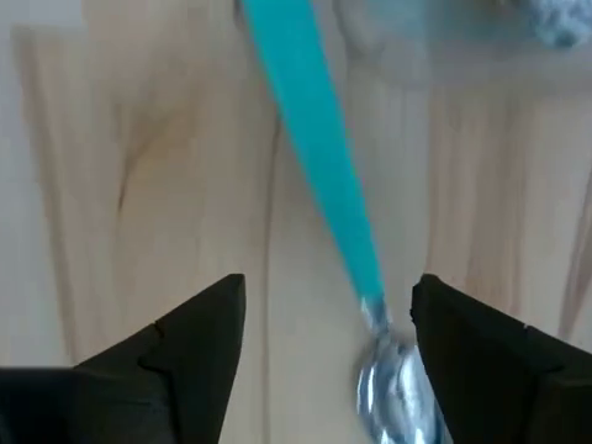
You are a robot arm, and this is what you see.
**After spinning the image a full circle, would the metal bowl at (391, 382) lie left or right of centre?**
right

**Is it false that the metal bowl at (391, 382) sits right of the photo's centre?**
no

